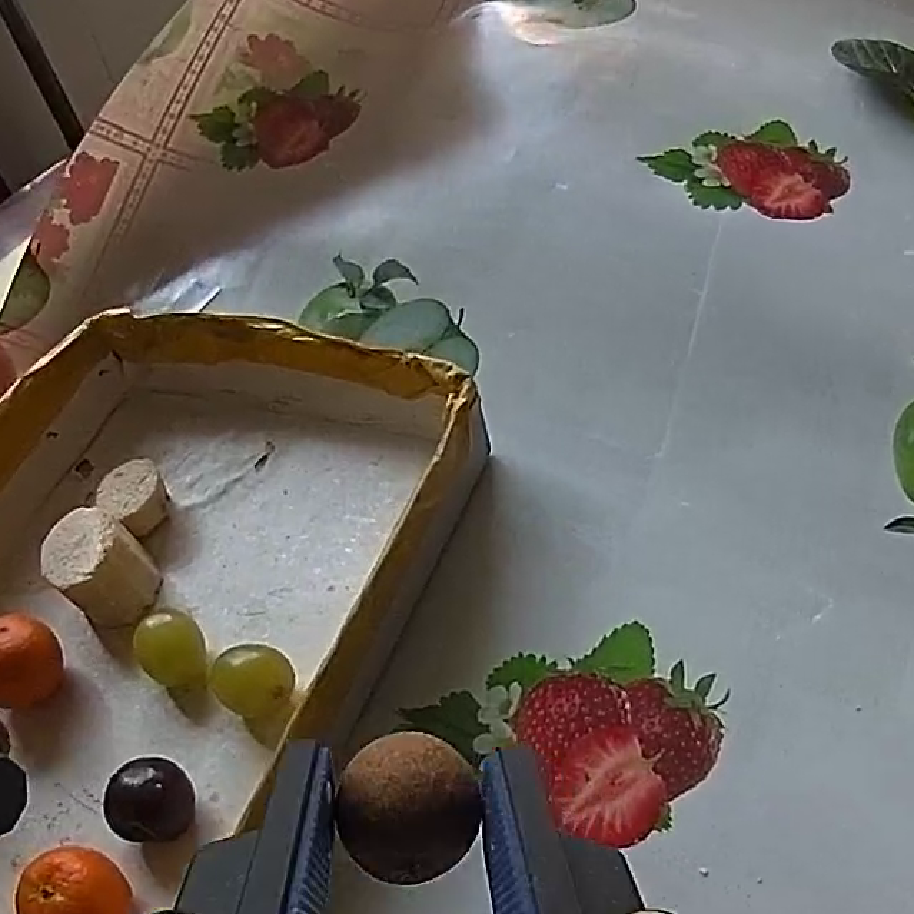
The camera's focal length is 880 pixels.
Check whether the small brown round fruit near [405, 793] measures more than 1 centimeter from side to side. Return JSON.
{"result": true}
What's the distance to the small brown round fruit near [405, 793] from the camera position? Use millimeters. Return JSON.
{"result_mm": 116}
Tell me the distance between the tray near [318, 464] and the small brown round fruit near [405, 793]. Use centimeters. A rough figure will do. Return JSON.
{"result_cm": 23}
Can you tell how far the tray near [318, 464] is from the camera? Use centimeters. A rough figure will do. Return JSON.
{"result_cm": 34}
